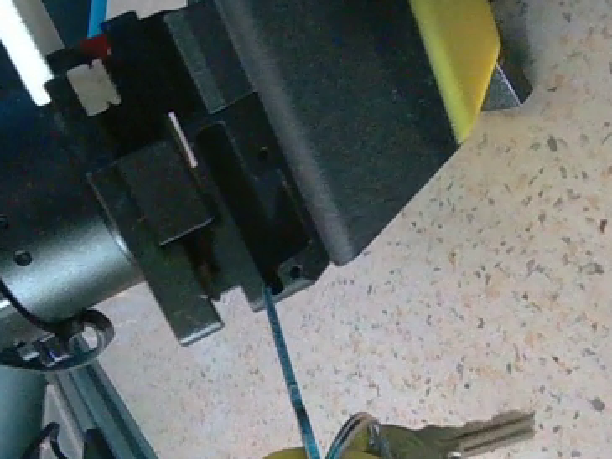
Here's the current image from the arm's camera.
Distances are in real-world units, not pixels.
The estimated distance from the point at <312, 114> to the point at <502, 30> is 0.109 meters.
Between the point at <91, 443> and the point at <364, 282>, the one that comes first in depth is the point at <364, 282>.
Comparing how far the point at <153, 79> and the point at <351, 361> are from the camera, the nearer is the point at <153, 79>.
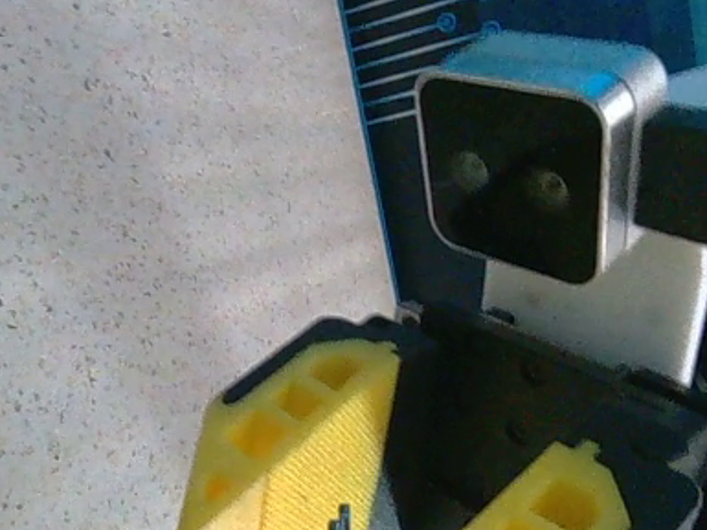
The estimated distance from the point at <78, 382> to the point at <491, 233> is 0.206 meters.
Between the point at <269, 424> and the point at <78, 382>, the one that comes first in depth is the point at <269, 424>.
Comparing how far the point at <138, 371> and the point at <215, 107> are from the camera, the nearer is the point at <138, 371>.
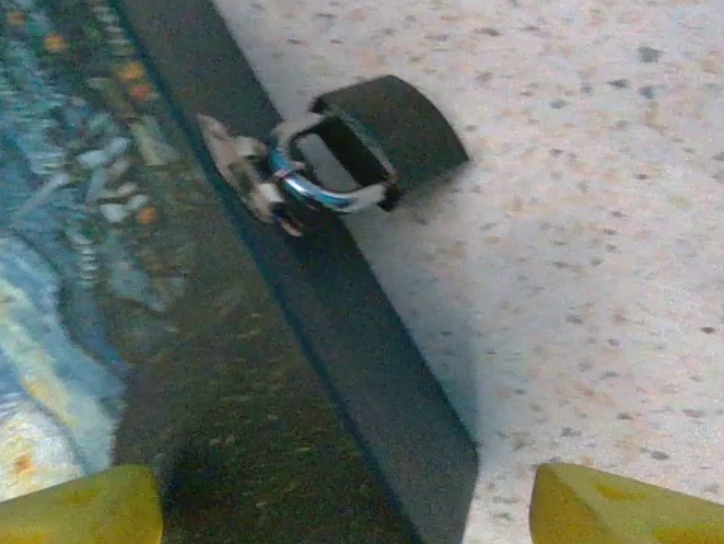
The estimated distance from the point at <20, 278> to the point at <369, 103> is 0.083 meters.
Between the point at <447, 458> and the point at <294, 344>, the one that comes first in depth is the point at <294, 344>.
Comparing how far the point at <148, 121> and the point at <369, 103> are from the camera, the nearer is the point at <148, 121>.
